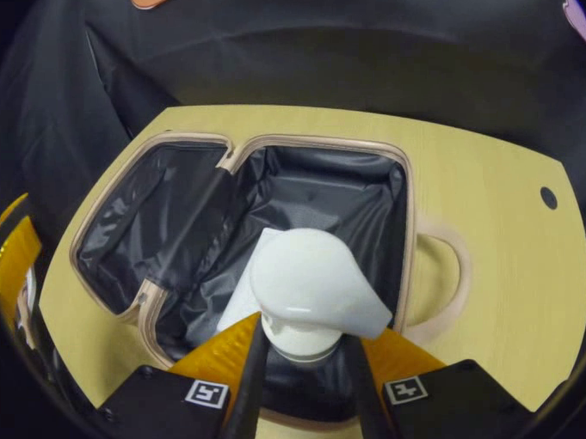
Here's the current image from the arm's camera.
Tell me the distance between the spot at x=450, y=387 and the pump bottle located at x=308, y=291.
6.2 cm

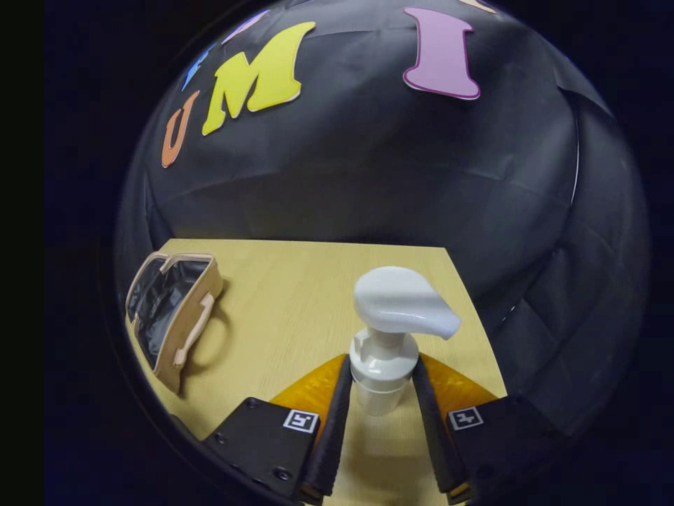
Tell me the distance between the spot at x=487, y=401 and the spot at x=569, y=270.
70.4 cm

